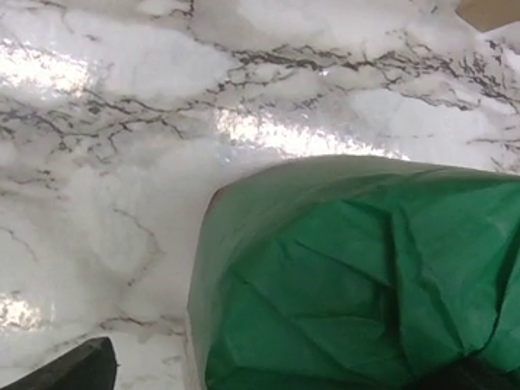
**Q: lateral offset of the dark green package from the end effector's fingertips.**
0.8 inches right.

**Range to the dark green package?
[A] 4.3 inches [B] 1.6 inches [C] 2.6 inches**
A

